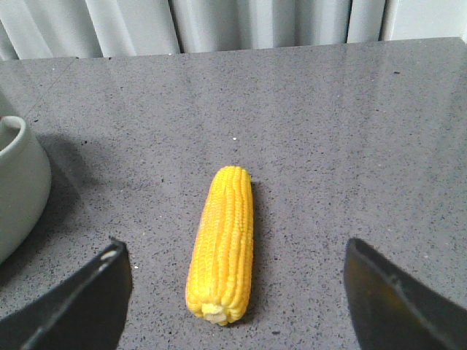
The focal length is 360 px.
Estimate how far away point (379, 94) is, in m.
0.504
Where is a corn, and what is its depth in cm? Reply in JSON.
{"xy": [220, 275], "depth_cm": 27.3}
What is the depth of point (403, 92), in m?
0.502
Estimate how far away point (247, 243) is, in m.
0.307
